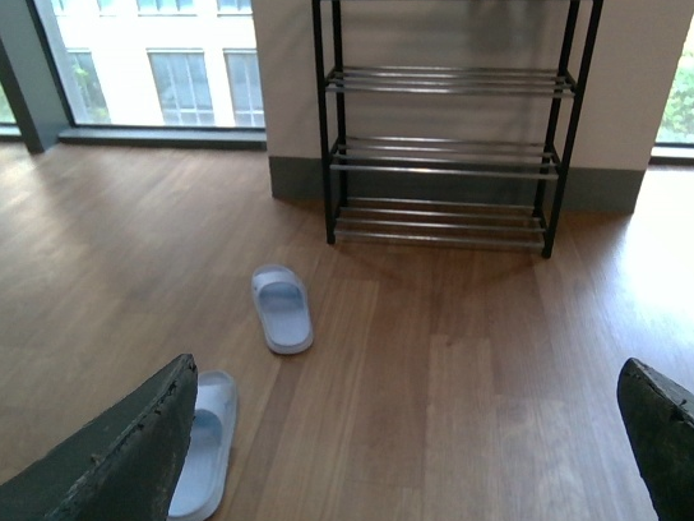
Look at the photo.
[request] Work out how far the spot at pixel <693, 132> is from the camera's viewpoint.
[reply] 142.7 cm
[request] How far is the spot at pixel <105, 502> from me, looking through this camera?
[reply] 7.1 cm
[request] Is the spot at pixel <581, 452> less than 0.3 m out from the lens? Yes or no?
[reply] No
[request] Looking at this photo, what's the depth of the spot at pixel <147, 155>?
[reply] 164.1 cm
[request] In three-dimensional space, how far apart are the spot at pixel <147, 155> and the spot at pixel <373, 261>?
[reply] 94.2 cm
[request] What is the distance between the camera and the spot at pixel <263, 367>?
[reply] 84.5 cm
